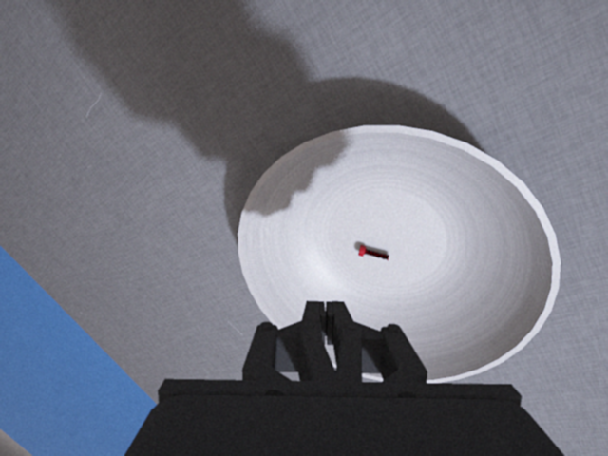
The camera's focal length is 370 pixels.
Of the two, pixel (x=16, y=316) and the bolt near (x=371, y=253), the one nearest the camera is the bolt near (x=371, y=253).
The depth of the bowl near (x=431, y=231) is 22.8cm.
The difference in camera distance, pixel (x=109, y=191) minus pixel (x=429, y=268), is 5.8cm.
Of the two, pixel (x=525, y=200) and pixel (x=512, y=303), the farther is pixel (x=512, y=303).
The distance from the bolt near (x=371, y=253) to the bowl near (x=431, y=231) is 4.0cm.
The 3D distance between pixel (x=512, y=303) and pixel (x=109, y=191) comes to 30.0cm.
A straight line from pixel (x=525, y=200) to pixel (x=36, y=105) would be 33.1cm long.
